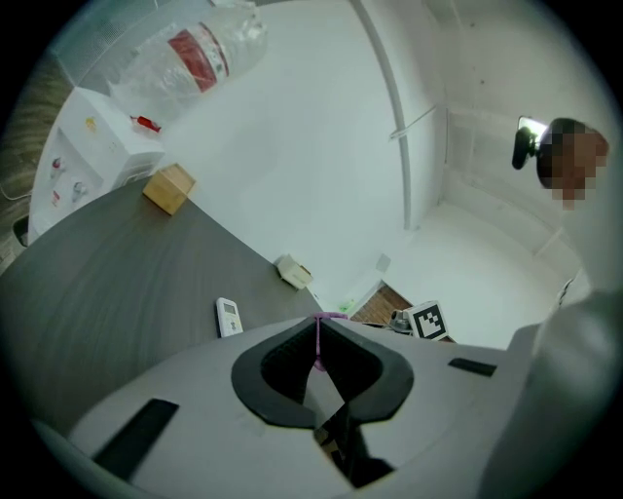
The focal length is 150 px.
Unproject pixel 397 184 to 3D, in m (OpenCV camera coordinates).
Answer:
(0.779, -0.588, 1.206)

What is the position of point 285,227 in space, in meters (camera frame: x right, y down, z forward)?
(-0.167, -0.116, 0.842)

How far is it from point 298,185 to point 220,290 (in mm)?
629

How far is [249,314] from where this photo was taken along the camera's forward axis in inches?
14.15

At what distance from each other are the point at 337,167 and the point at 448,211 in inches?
84.14

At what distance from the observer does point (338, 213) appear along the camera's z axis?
1006 mm

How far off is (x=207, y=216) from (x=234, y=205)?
5.17 inches

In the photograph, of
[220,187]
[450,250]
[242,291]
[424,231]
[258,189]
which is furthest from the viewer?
[424,231]

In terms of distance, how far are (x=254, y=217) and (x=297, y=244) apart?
333mm

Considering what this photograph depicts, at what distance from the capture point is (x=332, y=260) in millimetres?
1238

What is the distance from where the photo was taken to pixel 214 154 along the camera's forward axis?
467 millimetres

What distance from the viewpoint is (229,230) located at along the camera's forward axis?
2.203 feet

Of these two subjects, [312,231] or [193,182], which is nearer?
[193,182]

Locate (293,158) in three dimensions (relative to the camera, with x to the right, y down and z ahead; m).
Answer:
(-0.102, -0.439, 0.655)

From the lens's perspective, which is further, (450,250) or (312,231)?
(450,250)

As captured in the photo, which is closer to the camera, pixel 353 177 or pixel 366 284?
pixel 353 177

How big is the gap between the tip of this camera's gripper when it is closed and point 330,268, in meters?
1.186

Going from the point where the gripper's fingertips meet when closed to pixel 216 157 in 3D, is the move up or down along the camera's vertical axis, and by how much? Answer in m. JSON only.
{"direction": "up", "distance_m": 0.421}

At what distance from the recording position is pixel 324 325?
99mm

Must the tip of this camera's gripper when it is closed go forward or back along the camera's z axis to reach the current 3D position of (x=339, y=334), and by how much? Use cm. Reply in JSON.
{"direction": "back", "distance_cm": 2.6}

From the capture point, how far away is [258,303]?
0.439 metres

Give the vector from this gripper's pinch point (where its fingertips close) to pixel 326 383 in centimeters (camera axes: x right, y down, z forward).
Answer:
(2.9, 36.0, 24.0)

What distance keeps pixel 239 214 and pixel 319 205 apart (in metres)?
0.466

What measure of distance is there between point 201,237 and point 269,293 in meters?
0.325

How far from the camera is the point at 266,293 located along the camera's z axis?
537 millimetres

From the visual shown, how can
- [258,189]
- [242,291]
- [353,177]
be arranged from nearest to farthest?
[242,291] → [258,189] → [353,177]

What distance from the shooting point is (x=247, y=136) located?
49.8 cm
